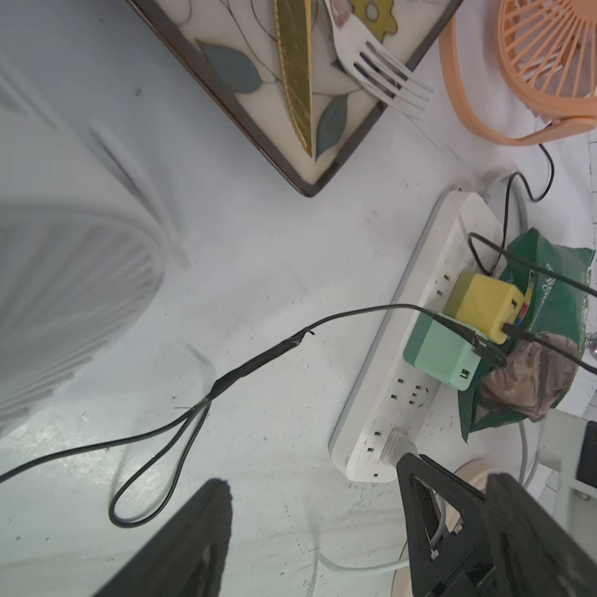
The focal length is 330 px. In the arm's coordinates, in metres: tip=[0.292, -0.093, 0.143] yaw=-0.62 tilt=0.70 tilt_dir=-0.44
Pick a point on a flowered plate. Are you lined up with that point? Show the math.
Flowered plate: at (218, 34)
Where the gripper would land if it went straight down: (193, 331)
Gap right in the image ≈ 0.023 m
Gap up in the image ≈ 0.129 m
Image right, in the arm's axes = (cos(yaw), sin(yaw)) = (cos(-0.62), sin(-0.62)) = (0.814, -0.581)
Image up, in the arm's axes = (-sin(yaw), cos(yaw)) = (0.581, 0.814)
Move = gap right × image right + gap up × image up = 0.023 × (0.814, -0.581) + 0.129 × (0.581, 0.814) = (0.094, 0.092) m
Goal = tip + move = (0.292, -0.093) + (0.094, 0.092) = (0.386, -0.001) m
Distance to move = √(0.094² + 0.092²) = 0.132 m
Lined up (within 0.02 m)? 0.132 ≥ 0.02, so no
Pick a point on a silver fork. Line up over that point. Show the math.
Silver fork: at (371, 65)
Where the gripper would land if it went straight down: (193, 331)
Gap right in the image ≈ 0.109 m
Gap up in the image ≈ 0.131 m
Image right, in the arm's axes = (cos(yaw), sin(yaw)) = (cos(-0.62), sin(-0.62)) = (0.814, -0.581)
Image up, in the arm's axes = (-sin(yaw), cos(yaw)) = (0.581, 0.814)
Move = gap right × image right + gap up × image up = 0.109 × (0.814, -0.581) + 0.131 × (0.581, 0.814) = (0.165, 0.043) m
Goal = tip + move = (0.292, -0.093) + (0.165, 0.043) = (0.457, -0.050) m
Distance to move = √(0.165² + 0.043²) = 0.171 m
Lined up already (within 0.02 m)? 0.171 ≥ 0.02, so no
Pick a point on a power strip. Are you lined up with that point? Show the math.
Power strip: at (391, 399)
Where the gripper would land if it went straight down: (193, 331)
Gap right in the image ≈ 0.131 m
Gap up in the image ≈ -0.084 m
Image right, in the arm's axes = (cos(yaw), sin(yaw)) = (cos(-0.62), sin(-0.62)) = (0.814, -0.581)
Image up, in the arm's axes = (-sin(yaw), cos(yaw)) = (0.581, 0.814)
Move = gap right × image right + gap up × image up = 0.131 × (0.814, -0.581) + (-0.084) × (0.581, 0.814) = (0.058, -0.144) m
Goal = tip + move = (0.292, -0.093) + (0.058, -0.144) = (0.350, -0.237) m
Distance to move = √(0.058² + (-0.144)²) = 0.155 m
Lined up (within 0.02 m)? 0.155 ≥ 0.02, so no
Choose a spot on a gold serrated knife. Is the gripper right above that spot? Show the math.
Gold serrated knife: at (295, 58)
Where the gripper would land if it went straight down: (193, 331)
Gap right in the image ≈ 0.058 m
Gap up in the image ≈ 0.126 m
Image right, in the arm's axes = (cos(yaw), sin(yaw)) = (cos(-0.62), sin(-0.62)) = (0.814, -0.581)
Image up, in the arm's axes = (-sin(yaw), cos(yaw)) = (0.581, 0.814)
Move = gap right × image right + gap up × image up = 0.058 × (0.814, -0.581) + 0.126 × (0.581, 0.814) = (0.120, 0.069) m
Goal = tip + move = (0.292, -0.093) + (0.120, 0.069) = (0.412, -0.024) m
Distance to move = √(0.120² + 0.069²) = 0.138 m
Lined up (within 0.02 m)? 0.138 ≥ 0.02, so no
